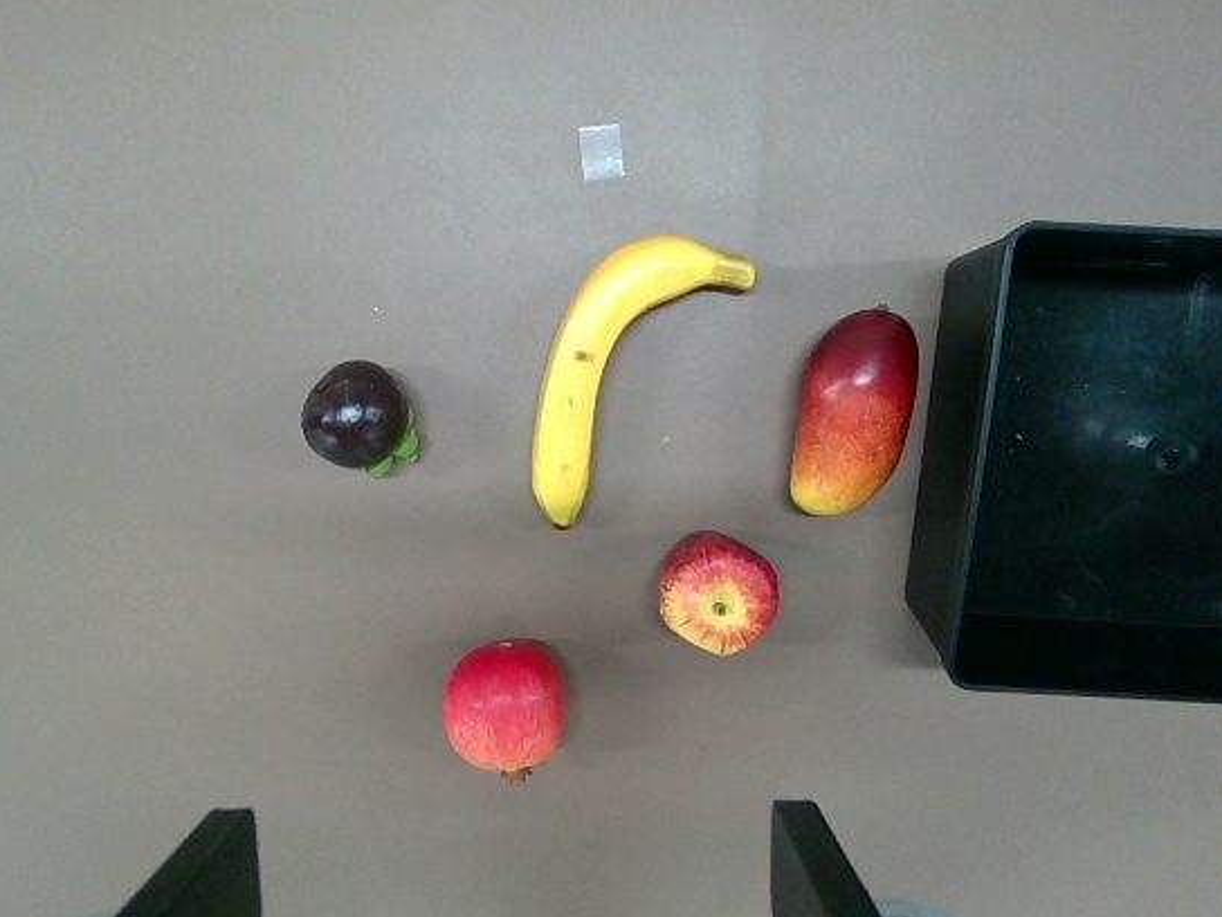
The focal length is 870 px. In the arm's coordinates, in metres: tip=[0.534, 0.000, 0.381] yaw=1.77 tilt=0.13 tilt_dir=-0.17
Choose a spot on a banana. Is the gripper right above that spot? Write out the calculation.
Banana: pixel (645, 273)
Going straight down, the gripper lands at: (586, 472)
Error right in the image ≈ 0.035 m
Error up in the image ≈ 0.114 m
Image right, in the arm's axes = (cos(yaw), sin(yaw)) = (cos(1.77), sin(1.77)) = (-0.198, 0.980)
Image up, in the arm's axes = (-sin(yaw), cos(yaw)) = (-0.980, -0.198)
Move = error right × image right + error up × image up = 0.035 × (-0.198, 0.980) + 0.114 × (-0.980, -0.198) = (-0.119, 0.012) m
Target = tip + move = (0.534, 0.000) + (-0.119, 0.012) = (0.415, 0.012) m
Distance to move = √((-0.119)² + 0.012²) = 0.120 m
Lined up (within 0.02 m)? 0.120 ≥ 0.02, so no
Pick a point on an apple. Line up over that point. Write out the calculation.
Apple: pixel (715, 585)
Going straight down, the gripper lands at: (586, 472)
Error right in the image ≈ 0.073 m
Error up in the image ≈ -0.060 m
Image right, in the arm's axes = (cos(yaw), sin(yaw)) = (cos(1.77), sin(1.77)) = (-0.198, 0.980)
Image up, in the arm's axes = (-sin(yaw), cos(yaw)) = (-0.980, -0.198)
Move = error right × image right + error up × image up = 0.073 × (-0.198, 0.980) + (-0.060) × (-0.980, -0.198) = (0.044, 0.083) m
Target = tip + move = (0.534, 0.000) + (0.044, 0.083) = (0.578, 0.083) m
Distance to move = √(0.044² + 0.083²) = 0.094 m
Already lined up (within 0.02 m)? 0.094 ≥ 0.02, so no
